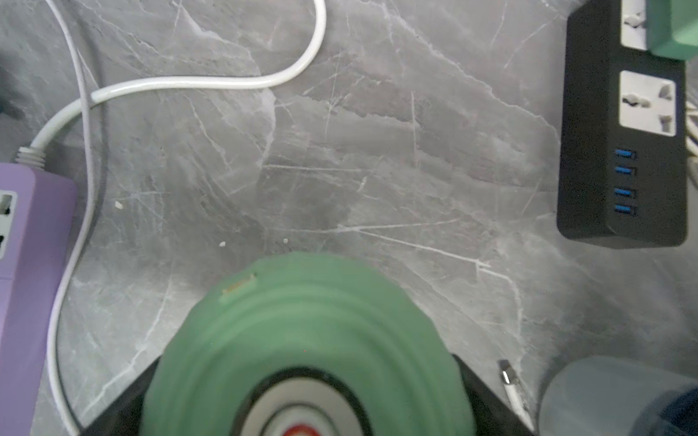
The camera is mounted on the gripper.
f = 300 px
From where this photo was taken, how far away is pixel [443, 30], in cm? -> 21.8
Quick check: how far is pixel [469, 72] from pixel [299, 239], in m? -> 0.163
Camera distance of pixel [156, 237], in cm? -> 17.2
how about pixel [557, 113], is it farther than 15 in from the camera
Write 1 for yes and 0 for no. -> 0
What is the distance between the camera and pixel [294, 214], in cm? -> 18.7
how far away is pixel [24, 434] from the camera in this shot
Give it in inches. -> 5.8
